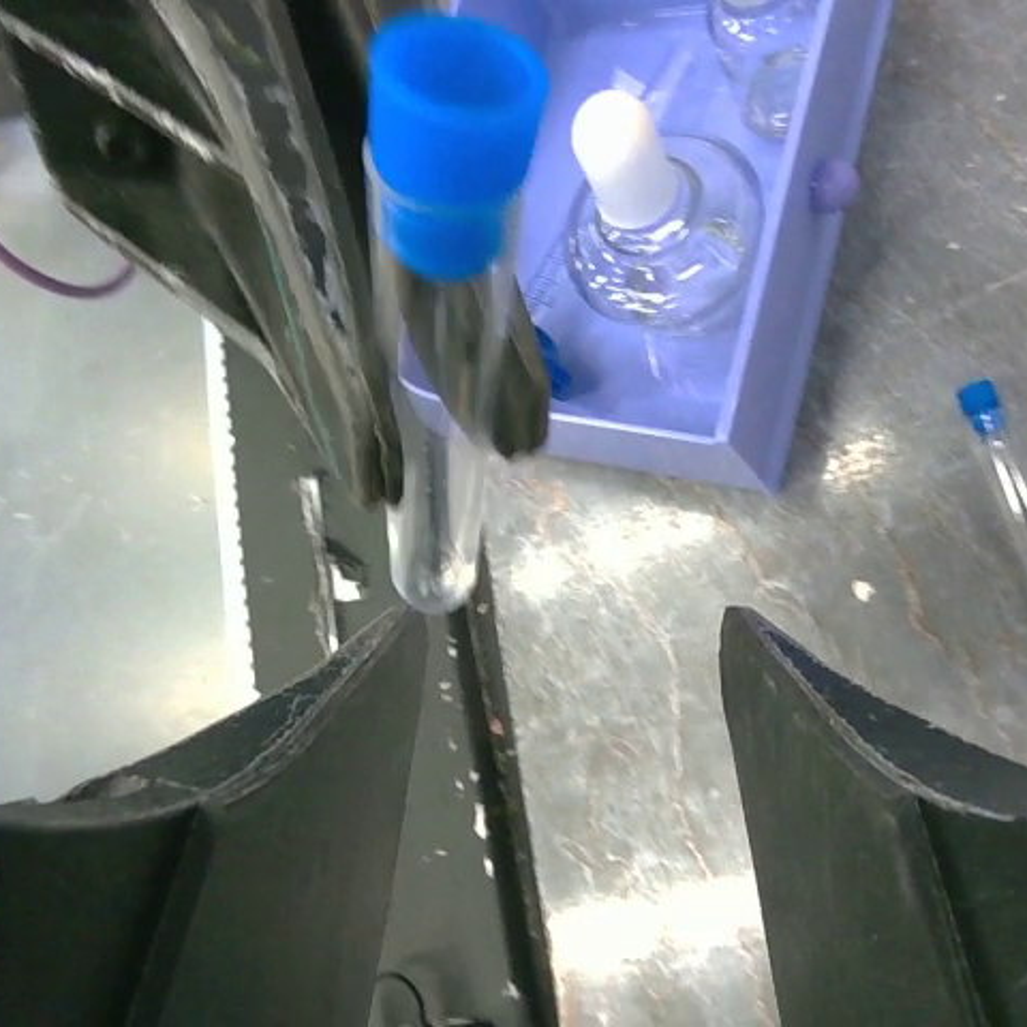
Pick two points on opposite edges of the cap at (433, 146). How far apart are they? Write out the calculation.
Physical size ≈ 1.3 cm
Edge pixels: (369, 146), (533, 146)
Apparent size = 533 - 369 = 164 px
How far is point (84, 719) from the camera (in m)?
0.45
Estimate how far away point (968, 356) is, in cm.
30.5
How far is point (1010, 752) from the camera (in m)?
0.27
